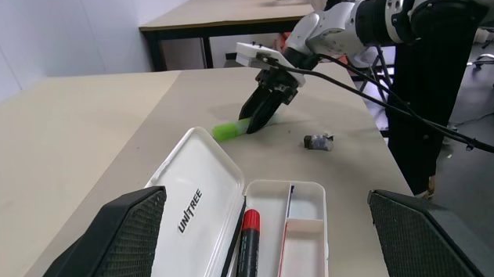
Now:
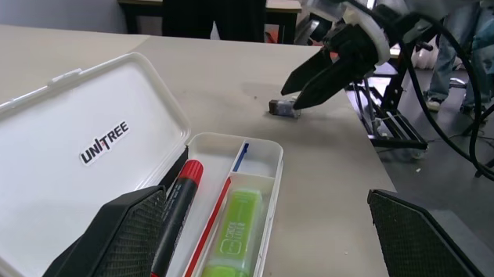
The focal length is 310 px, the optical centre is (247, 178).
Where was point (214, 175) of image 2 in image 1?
[270, 220]
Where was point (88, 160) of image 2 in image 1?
[183, 229]
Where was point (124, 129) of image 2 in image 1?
[199, 195]
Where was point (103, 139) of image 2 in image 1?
[188, 209]
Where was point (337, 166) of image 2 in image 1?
hidden
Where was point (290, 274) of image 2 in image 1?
out of view
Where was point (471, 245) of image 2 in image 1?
on the gripper
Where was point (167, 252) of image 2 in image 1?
out of view
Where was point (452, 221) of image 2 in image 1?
on the gripper
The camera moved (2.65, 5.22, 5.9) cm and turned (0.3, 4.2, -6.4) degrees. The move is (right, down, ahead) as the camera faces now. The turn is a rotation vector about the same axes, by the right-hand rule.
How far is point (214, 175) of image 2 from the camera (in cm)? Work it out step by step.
Match in image 1: (270, 220)
Lens distortion: small
Without the rotation = (270, 220) rotated by (-0.3, -4.2, 6.4) degrees = (242, 223)
Parallax in y = 223 − 175 = 48 px
Pixels from centre = 223 − 178 = 45 px
Depth = (focal length × move down − pixels from centre × move ahead) / parallax = (310 × 5.22 − 45 × 5.9) / 48 = (1618.2 − 265.5) / 48 = 1352.7 / 48 = 28.2 cm
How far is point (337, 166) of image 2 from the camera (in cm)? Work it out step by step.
Match in image 1: hidden, so can't triangulate
Depth by eye ≈ 31.4 cm
